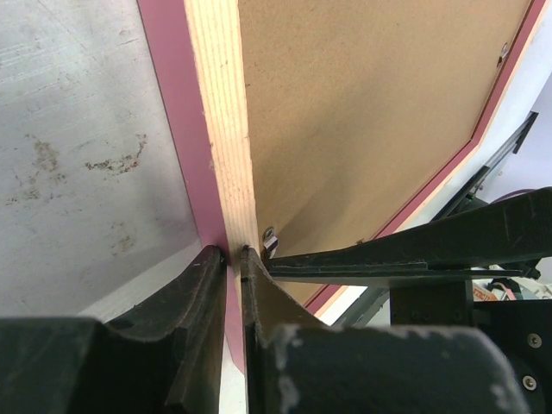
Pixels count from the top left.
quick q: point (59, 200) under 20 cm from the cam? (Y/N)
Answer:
Y.
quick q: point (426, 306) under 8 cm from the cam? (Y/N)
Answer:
N.
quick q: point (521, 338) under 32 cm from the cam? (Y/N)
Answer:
Y.
